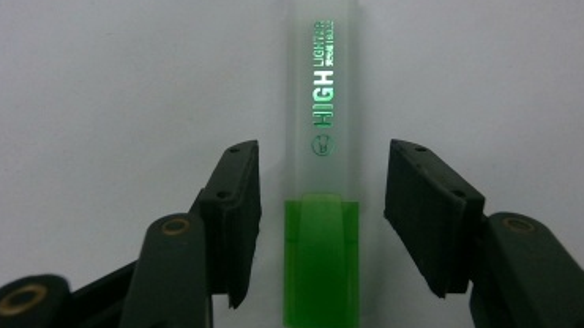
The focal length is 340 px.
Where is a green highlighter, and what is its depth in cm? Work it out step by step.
Pixel: (321, 305)
Endpoints: (288, 151), (351, 151)
Size in pixels = 351 - 288 = 63 px
Real size ≈ 2.1 cm
Depth = focal length · real size / size in pixels = 340 · 2.1 / 63 = 11.3 cm
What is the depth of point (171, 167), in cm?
13.2
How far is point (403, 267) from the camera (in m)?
0.119
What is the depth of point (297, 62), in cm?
12.1
